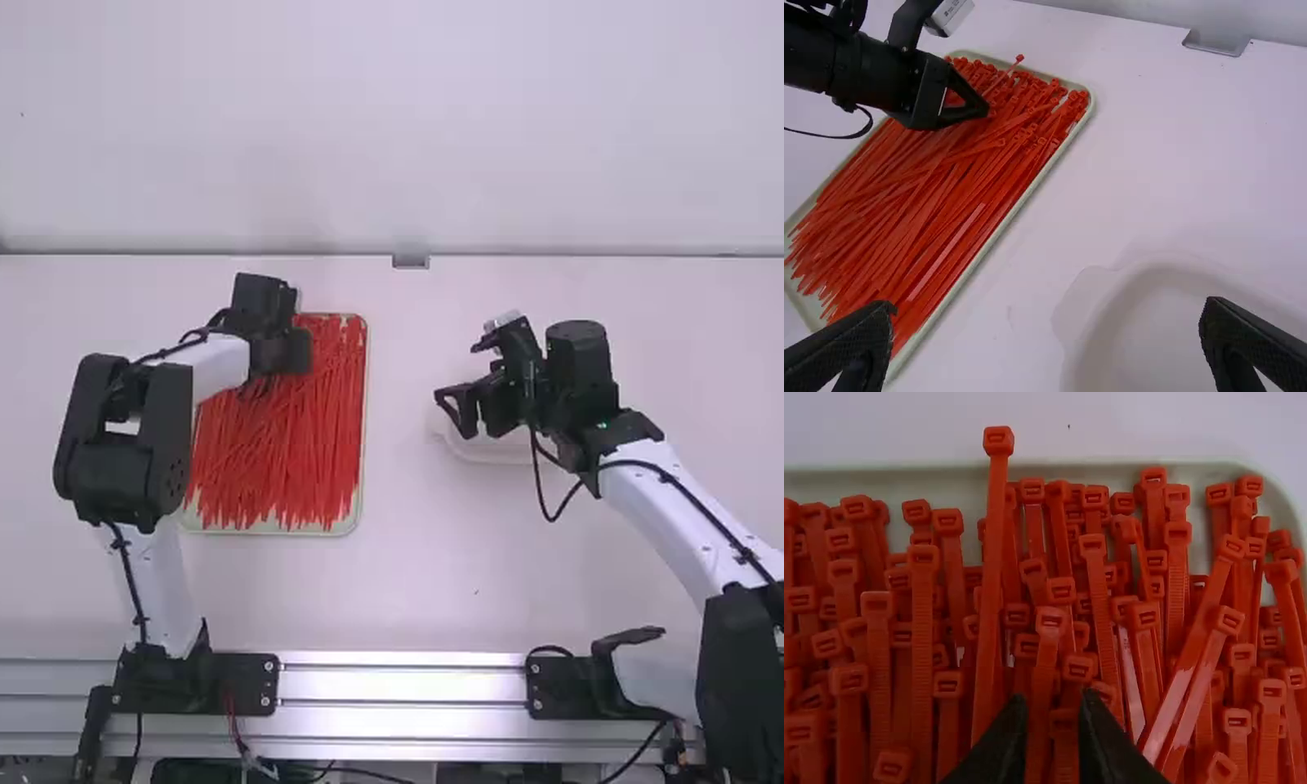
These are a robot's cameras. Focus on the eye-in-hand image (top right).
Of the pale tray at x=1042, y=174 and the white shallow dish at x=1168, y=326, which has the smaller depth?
white shallow dish
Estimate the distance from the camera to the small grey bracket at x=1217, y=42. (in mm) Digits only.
365
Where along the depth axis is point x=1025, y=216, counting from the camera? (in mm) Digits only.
320
